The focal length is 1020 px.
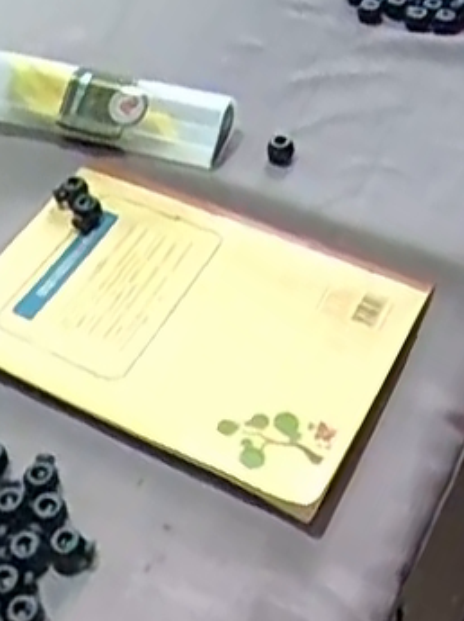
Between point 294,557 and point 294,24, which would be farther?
point 294,24

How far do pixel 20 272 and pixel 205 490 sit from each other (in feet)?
0.508

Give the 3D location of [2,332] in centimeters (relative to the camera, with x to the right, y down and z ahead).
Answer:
(-11.4, 1.1, 50.4)

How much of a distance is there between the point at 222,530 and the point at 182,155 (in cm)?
22.0

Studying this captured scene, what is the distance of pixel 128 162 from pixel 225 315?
12.3 cm

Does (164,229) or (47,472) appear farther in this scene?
(164,229)

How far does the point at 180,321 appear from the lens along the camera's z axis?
507 millimetres

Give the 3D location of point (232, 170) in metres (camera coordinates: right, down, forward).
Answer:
(0.001, -0.080, 0.576)

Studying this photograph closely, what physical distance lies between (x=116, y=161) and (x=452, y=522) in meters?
0.516

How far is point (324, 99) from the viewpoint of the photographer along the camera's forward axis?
60.9 cm

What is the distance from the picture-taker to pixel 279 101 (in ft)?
1.997

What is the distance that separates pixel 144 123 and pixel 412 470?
252 millimetres

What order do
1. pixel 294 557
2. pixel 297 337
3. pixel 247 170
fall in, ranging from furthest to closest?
pixel 247 170 > pixel 297 337 > pixel 294 557

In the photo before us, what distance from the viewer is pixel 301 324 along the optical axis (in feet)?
1.673

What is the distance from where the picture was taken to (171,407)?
0.475 m

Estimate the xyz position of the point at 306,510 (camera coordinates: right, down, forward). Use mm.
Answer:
(31, 83, 444)

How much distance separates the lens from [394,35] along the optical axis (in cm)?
65.8

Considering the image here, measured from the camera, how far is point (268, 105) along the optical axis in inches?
23.80

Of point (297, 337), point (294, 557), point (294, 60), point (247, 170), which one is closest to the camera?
point (294, 557)

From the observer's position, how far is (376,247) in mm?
533

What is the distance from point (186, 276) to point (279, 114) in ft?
0.450

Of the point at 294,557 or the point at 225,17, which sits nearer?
the point at 294,557

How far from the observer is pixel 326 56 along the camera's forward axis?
65.1 centimetres
